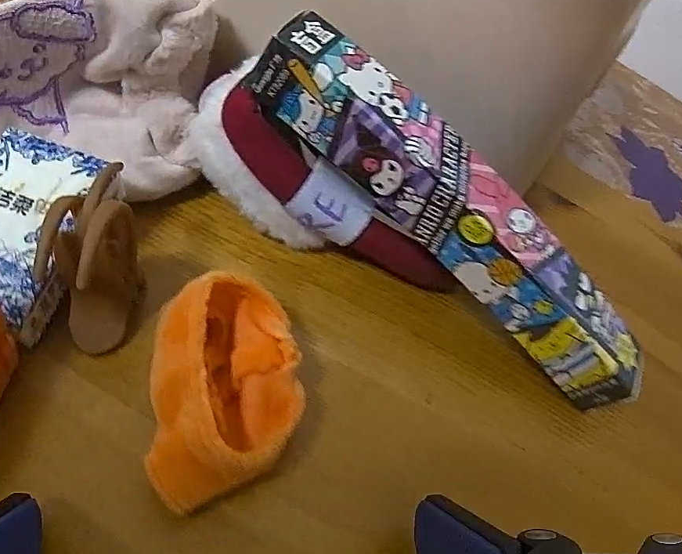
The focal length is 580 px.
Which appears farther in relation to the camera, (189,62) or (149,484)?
(189,62)

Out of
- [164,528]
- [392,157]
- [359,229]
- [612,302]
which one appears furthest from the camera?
[612,302]

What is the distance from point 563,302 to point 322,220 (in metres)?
0.082

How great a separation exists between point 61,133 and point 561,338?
0.188m

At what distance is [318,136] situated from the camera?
172 mm

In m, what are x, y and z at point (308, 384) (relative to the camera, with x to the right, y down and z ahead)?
(-0.010, 0.033, 0.180)

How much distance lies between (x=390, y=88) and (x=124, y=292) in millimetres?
101

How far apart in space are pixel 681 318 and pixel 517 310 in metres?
0.123

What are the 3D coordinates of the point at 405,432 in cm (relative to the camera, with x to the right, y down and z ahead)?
(2.1, 4.8, 17.8)

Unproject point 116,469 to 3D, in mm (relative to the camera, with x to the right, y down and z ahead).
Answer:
(-63, 54, 149)

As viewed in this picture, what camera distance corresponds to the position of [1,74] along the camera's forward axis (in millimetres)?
172

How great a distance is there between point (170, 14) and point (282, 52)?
0.176 ft

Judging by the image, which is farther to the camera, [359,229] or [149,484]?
[359,229]

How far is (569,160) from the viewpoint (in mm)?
296

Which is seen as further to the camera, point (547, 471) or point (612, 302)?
point (612, 302)

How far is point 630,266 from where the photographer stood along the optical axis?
0.256m

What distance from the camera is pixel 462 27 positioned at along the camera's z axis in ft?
0.554

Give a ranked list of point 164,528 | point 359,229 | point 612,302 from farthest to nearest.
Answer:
point 612,302, point 359,229, point 164,528

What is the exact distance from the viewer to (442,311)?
21.1 cm

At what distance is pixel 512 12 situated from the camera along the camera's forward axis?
15.7 cm

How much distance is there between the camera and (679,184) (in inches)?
12.61

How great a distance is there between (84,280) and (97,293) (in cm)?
3.2

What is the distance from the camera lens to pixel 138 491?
147 mm
